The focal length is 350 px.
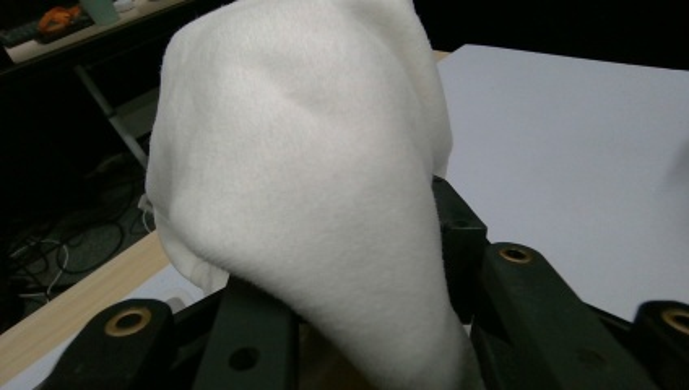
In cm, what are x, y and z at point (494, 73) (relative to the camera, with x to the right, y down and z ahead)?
(22.7, -18.4, 53.1)

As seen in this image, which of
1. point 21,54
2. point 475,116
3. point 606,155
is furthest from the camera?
point 21,54

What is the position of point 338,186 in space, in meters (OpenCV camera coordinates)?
(-0.001, -0.002, 0.062)

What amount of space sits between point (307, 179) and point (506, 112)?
18.12 inches

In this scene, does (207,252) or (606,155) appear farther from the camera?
(606,155)

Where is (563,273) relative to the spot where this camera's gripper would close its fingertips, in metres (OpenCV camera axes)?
(0.169, 0.057, 0.174)

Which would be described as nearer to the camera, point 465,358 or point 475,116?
point 465,358

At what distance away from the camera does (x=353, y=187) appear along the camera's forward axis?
0.062 meters

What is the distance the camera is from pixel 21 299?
128.8cm

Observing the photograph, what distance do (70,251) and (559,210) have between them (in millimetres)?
1793

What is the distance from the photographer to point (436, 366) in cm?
6.8

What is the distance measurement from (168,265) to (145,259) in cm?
4.9

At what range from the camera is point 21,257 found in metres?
1.494

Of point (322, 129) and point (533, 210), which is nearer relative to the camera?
point (322, 129)

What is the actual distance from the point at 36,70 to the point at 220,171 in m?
1.189

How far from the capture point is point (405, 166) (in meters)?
0.066

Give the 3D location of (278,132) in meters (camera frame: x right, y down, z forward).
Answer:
(-0.012, -0.011, 0.062)

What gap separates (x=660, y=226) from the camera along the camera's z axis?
0.301 metres

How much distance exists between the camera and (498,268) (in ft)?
0.239

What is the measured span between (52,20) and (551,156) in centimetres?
136.4

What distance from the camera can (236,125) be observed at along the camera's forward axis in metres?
0.063

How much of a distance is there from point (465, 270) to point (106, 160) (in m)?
2.216

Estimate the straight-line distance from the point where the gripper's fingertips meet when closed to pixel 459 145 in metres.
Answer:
0.345

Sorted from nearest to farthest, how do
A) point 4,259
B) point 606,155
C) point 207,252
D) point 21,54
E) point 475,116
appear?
point 207,252 < point 606,155 < point 475,116 < point 21,54 < point 4,259

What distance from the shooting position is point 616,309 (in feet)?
0.850

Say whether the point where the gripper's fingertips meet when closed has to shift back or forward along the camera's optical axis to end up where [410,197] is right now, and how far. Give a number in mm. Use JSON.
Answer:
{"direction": "back", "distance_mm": 48}

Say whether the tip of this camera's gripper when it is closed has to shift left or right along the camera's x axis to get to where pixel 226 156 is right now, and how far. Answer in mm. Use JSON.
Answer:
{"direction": "left", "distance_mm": 31}
